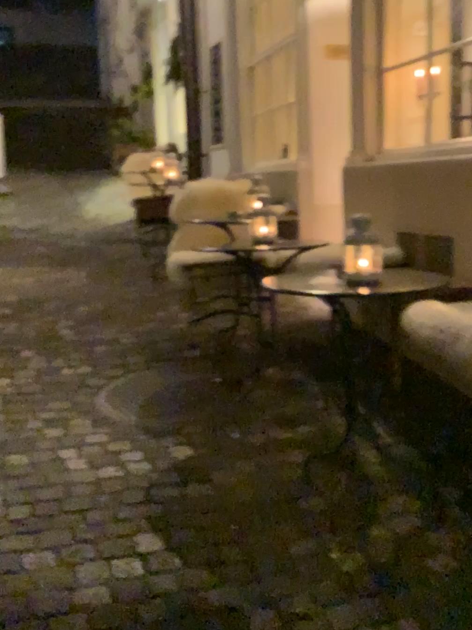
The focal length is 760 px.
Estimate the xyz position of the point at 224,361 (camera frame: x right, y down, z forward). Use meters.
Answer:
(-0.06, 0.23, 3.90)

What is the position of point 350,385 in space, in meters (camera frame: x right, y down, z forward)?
(0.37, 0.23, 2.45)

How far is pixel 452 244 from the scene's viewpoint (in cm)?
323

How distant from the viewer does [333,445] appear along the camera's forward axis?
114 inches

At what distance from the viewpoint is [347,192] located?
420 centimetres

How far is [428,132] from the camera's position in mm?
3811

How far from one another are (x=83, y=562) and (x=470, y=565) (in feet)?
3.58

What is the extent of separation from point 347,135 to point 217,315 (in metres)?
1.33

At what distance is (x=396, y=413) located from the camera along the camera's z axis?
10.3ft

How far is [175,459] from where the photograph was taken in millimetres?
2879

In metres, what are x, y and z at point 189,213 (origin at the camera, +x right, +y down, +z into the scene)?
(-0.28, -0.60, 4.48)

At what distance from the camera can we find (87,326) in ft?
14.9

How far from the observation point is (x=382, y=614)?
1988 mm

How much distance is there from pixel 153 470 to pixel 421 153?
1866 mm

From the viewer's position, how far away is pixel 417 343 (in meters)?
2.66

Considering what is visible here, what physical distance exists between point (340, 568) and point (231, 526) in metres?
0.40
